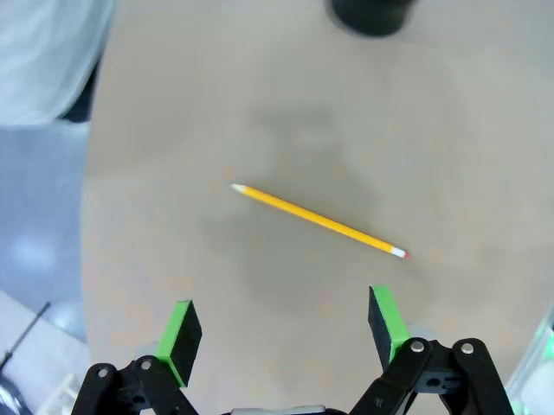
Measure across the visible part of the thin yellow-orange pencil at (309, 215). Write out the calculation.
Physical size ≈ 18.7 cm
Opposite edges: (231, 184), (407, 256)
Size in the image = √((407 - 231)² + (256 - 184)²) = 190 px
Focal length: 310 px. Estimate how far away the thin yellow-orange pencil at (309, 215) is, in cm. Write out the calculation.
Distance from the camera = focal length · physical size / size in the image = 310 · 18.7 / 190 = 30.5 cm
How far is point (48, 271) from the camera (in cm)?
155.0
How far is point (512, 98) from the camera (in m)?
0.246
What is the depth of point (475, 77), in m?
0.249
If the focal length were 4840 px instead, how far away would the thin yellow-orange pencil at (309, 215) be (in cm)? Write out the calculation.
Distance from the camera = focal length · physical size / size in the image = 4840 · 18.7 / 190 = 476.4 cm
